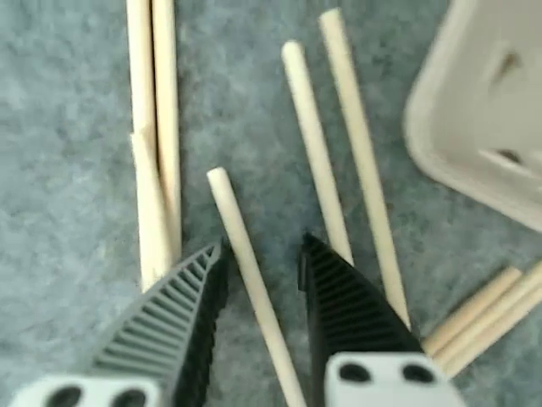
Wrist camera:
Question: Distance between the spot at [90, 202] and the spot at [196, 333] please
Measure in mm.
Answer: 53 millimeters

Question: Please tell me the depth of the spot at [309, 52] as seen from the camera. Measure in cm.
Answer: 11.6 centimeters

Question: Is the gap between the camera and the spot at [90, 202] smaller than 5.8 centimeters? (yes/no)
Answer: no

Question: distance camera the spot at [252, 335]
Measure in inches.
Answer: 5.1 inches

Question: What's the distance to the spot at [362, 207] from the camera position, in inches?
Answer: 5.0 inches

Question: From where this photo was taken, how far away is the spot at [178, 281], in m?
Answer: 0.102 meters

